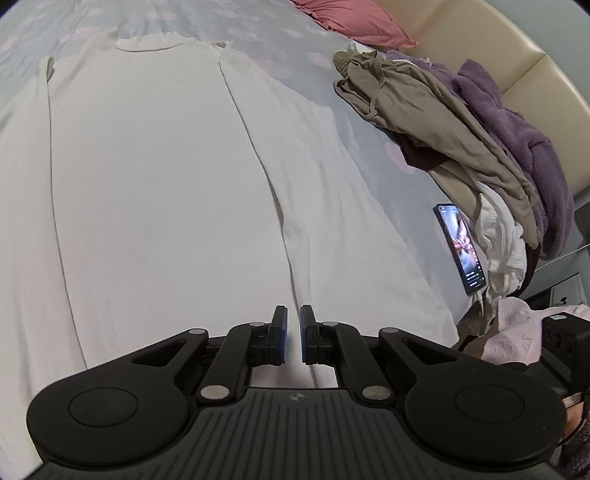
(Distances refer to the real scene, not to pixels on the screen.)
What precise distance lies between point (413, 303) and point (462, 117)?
1.377 feet

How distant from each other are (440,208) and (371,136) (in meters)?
0.17

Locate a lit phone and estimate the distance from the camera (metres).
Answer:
(459,249), 0.386 metres

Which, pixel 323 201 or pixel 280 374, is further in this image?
pixel 323 201

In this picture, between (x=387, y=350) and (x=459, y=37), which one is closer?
(x=387, y=350)

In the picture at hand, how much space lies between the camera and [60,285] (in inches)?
5.46

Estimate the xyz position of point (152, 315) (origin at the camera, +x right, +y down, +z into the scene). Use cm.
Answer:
(-9.8, 4.6, 16.5)

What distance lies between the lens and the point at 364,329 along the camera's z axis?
9.35 inches

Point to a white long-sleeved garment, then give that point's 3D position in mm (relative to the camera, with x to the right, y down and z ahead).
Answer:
(155, 177), at (-122, -60, 210)

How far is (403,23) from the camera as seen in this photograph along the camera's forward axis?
0.88 metres

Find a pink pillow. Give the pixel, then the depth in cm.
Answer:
[353,22], 72.3 cm

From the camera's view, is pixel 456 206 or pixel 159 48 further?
pixel 456 206

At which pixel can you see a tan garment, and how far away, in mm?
[442,122], 417 mm

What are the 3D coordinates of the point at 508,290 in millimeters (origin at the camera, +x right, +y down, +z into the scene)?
(407, 83, 411)

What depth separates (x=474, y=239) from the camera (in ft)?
1.50

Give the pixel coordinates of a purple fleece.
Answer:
[523, 133]

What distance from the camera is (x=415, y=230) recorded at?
356mm

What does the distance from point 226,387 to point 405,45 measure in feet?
4.08

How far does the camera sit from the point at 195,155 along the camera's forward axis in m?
0.24

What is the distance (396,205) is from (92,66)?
46.4 centimetres

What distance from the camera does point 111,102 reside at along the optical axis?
219mm

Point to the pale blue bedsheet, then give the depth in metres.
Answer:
(325, 85), 0.443 metres

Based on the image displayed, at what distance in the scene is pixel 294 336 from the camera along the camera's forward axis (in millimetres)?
203
